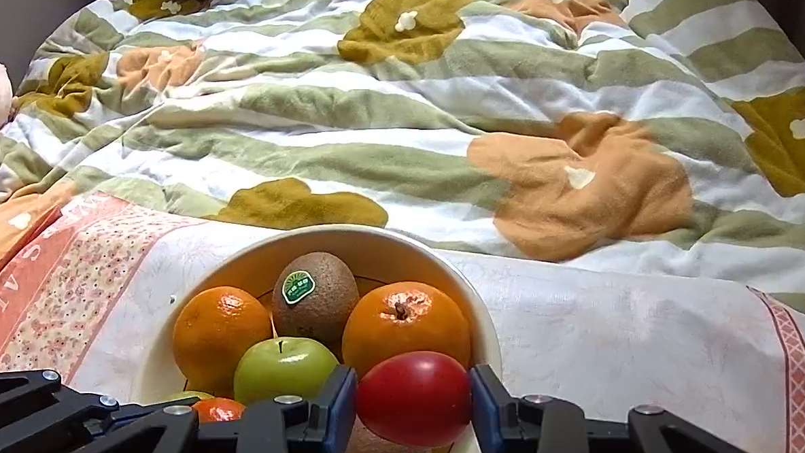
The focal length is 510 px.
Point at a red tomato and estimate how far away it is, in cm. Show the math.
Location: (413, 398)
Opposite edges: (414, 351), (414, 447)
Size in pixels = 447 - 351 = 96 px
Actual size ≈ 2.6 cm
Depth = focal length × actual size / size in pixels = 510 × 2.6 / 96 = 13.8 cm
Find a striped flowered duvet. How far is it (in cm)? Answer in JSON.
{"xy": [436, 111], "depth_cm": 72.6}
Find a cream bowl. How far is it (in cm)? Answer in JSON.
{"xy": [476, 315], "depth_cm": 24.5}
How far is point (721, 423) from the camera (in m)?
0.215
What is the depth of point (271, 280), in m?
0.310
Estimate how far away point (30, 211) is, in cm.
77.7
